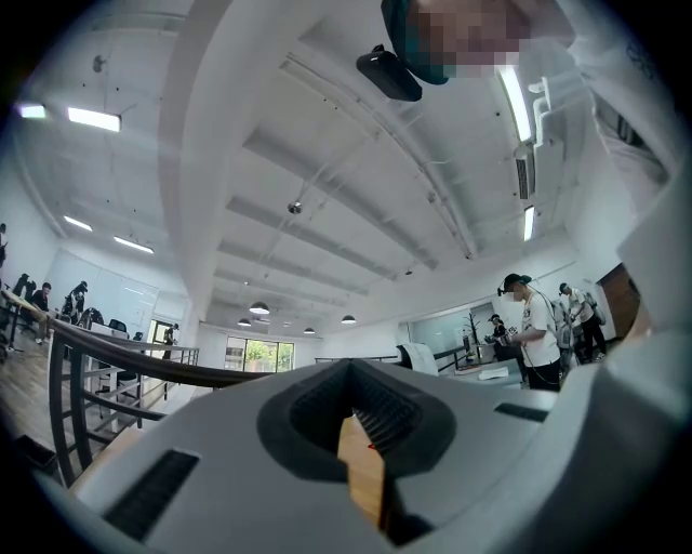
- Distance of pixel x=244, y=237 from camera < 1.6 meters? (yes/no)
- no
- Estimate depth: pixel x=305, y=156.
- 2.05 meters from the camera.
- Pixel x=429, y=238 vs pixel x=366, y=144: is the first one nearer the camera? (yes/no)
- no
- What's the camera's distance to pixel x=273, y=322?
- Roughly 6.31 meters from the viewpoint.
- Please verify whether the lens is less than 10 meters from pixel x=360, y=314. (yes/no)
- yes
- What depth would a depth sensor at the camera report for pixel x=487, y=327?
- 4.24 meters from the camera.
